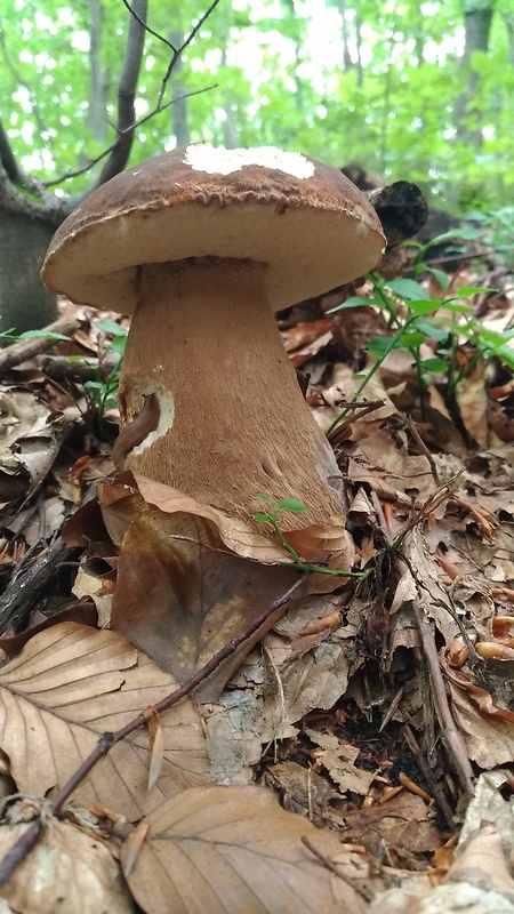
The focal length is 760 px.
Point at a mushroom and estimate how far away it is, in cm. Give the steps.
Pixel: (217, 314)
Endpoints: (200, 146), (245, 516)
Apparent size = √((245 - 200)² + (516 - 146)²) = 373 px
Actual size ≈ 13.9 cm
Distance = focal length × actual size / apparent size = 760 × 13.9 / 373 = 28.3 cm
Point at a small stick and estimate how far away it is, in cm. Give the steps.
Pixel: (423, 449)
Endpoints: (407, 416), (440, 484)
Apparent size = √((440 - 407)² + (484 - 416)²) = 76 px
Actual size ≈ 3.3 cm
Distance = focal length × actual size / apparent size = 760 × 3.3 / 76 = 33.0 cm
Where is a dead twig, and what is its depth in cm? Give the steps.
Pixel: (442, 699)
Endpoints: (410, 569), (467, 793)
Apparent size = √((467 - 410)² + (793 - 569)²) = 231 px
Actual size ≈ 6.7 cm
Distance = focal length × actual size / apparent size = 760 × 6.7 / 231 = 22.0 cm
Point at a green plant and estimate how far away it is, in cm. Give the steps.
Pixel: (427, 328)
Endpoints: (334, 307), (512, 355)
Apparent size = √((512 - 334)² + (355 - 307)²) = 184 px
Actual size ≈ 8.6 cm
Distance = focal length × actual size / apparent size = 760 × 8.6 / 184 = 35.5 cm
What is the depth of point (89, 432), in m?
0.370
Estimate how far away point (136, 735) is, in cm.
21.2
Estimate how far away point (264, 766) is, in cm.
22.1
